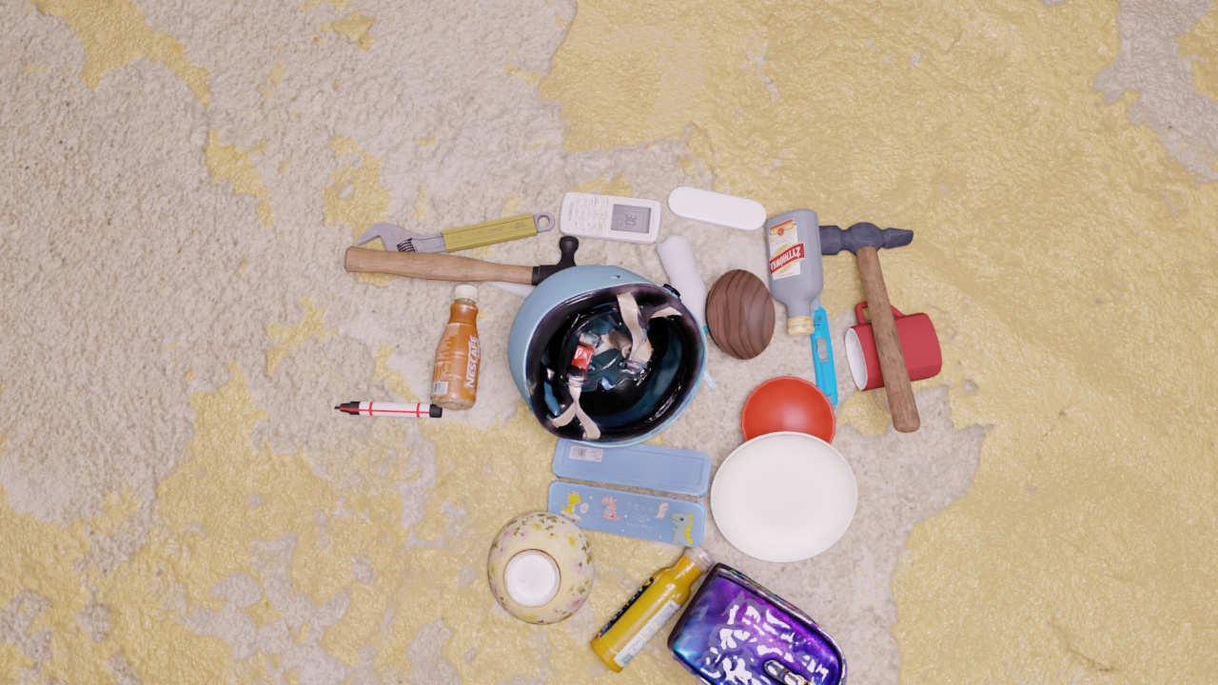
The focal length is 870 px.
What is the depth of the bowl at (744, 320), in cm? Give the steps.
Edge pixels: (740, 269), (740, 359)
True span ≈ 11.9 cm
Span in the image = 359 − 269 = 90 px
Depth = focal length × true span ÷ span in the image = 870 × 11.9 ÷ 90 = 115.0 cm
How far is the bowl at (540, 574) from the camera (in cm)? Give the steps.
Edge pixels: (540, 511), (540, 624)
True span ≈ 14.3 cm
Span in the image = 624 − 511 = 113 px
Depth = focal length × true span ÷ span in the image = 870 × 14.3 ÷ 113 = 110.1 cm
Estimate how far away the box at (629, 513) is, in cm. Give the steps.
Edge pixels: (548, 486), (706, 510)
True span ≈ 20.5 cm
Span in the image = √((706 − 548)² + (510 − 486)²) = 160 px
Depth = focal length × true span ÷ span in the image = 870 × 20.5 ÷ 160 = 111.5 cm
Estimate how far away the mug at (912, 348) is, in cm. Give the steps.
Edge pixels: (845, 344), (940, 344)
True span ≈ 12.4 cm
Span in the image = 940 − 845 = 95 px
Depth = focal length × true span ÷ span in the image = 870 × 12.4 ÷ 95 = 113.6 cm
